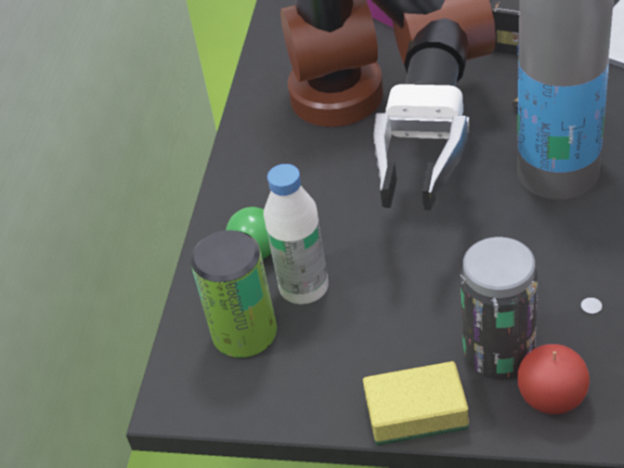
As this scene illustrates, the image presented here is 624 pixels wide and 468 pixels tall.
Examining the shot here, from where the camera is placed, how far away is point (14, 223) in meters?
1.38

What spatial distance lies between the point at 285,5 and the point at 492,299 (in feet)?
2.24

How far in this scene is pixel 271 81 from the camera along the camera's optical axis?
4.746 ft

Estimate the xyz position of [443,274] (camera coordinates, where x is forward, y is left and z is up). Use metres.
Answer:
(1.193, -0.135, -0.041)

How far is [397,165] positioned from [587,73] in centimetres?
26.2

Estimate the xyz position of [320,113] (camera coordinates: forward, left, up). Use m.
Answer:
(1.356, -0.010, 0.141)

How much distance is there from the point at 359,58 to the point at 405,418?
46.5 cm

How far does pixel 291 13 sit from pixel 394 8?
0.12 meters

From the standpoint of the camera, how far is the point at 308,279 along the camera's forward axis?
1.16m

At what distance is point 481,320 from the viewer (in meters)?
1.04

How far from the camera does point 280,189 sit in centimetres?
108.6

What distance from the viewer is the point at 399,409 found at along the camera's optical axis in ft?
3.42

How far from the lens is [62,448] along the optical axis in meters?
1.54

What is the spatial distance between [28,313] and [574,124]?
0.69m

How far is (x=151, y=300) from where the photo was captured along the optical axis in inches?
74.43

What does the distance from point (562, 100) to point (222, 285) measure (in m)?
0.38

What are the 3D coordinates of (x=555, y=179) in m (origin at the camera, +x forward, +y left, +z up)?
(1.227, -0.257, 0.057)

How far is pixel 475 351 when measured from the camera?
1076 mm
